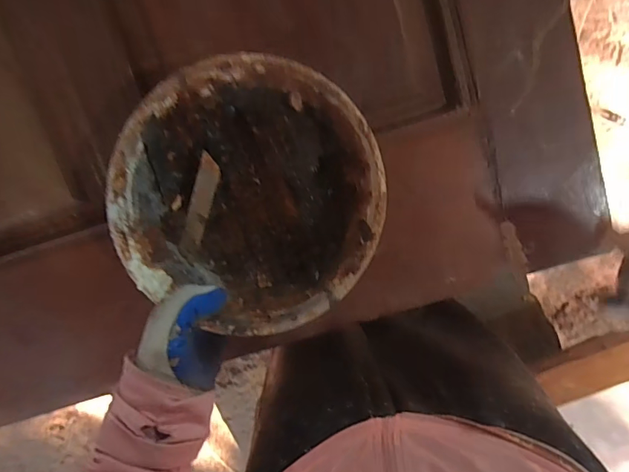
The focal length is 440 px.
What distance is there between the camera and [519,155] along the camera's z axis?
15.96 inches

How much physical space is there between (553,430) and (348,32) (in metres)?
0.418

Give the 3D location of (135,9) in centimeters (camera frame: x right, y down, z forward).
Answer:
(-16.0, -20.2, 38.8)

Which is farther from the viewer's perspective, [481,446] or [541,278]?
[541,278]

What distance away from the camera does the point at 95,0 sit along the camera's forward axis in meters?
0.384

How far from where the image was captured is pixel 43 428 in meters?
1.313

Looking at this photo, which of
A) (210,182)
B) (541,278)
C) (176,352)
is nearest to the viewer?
(176,352)

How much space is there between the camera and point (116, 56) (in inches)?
15.53

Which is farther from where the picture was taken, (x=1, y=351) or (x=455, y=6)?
(x=1, y=351)

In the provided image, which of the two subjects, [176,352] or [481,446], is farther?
[481,446]

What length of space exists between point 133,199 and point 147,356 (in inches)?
4.98

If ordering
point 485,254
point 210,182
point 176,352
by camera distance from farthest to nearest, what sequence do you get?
point 485,254 → point 210,182 → point 176,352

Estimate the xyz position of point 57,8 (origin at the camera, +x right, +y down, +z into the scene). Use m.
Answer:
(-0.229, -0.203, 0.384)

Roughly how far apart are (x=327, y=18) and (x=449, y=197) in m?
0.192

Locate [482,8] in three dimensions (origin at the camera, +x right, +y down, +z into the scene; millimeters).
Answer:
(143, -193, 380)

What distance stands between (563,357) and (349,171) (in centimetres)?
95.2

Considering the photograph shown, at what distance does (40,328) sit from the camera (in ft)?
1.422

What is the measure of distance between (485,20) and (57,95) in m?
0.390

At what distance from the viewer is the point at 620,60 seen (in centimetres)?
111.3

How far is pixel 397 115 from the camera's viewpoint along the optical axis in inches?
15.72

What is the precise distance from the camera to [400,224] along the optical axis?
41.5 centimetres

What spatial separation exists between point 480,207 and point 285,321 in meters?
0.208

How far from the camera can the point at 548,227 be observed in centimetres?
41.8
